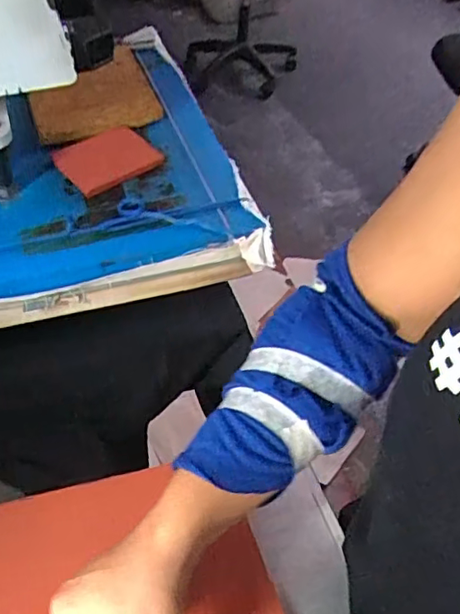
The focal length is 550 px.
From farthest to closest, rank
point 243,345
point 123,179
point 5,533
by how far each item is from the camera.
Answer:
point 243,345
point 123,179
point 5,533

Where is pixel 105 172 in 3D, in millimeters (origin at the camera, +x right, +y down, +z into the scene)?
(-130, -135, 588)

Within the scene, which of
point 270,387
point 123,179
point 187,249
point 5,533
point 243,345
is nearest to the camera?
point 270,387

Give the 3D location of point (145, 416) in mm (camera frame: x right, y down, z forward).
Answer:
(-103, 133, 652)

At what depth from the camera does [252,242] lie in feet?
1.76

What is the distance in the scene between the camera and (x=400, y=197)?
1.191 ft

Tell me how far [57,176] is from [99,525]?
1.182ft

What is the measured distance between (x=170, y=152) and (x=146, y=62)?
0.23 metres

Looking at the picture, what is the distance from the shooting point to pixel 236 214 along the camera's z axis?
0.55 metres

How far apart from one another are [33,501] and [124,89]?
19.21 inches

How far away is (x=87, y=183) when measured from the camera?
0.58 m

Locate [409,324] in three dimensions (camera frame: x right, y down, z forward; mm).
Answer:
(110, 14, 372)

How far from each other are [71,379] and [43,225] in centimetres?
17.0

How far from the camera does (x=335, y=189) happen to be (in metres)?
2.67

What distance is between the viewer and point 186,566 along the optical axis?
0.33 metres

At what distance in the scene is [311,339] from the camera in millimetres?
382

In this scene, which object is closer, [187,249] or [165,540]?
[165,540]

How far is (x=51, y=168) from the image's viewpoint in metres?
0.60

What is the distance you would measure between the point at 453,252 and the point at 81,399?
0.44m

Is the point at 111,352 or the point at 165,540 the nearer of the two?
the point at 165,540

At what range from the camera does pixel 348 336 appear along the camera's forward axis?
382 millimetres

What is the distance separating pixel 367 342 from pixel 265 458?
0.334 ft

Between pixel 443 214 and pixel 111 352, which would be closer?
pixel 443 214
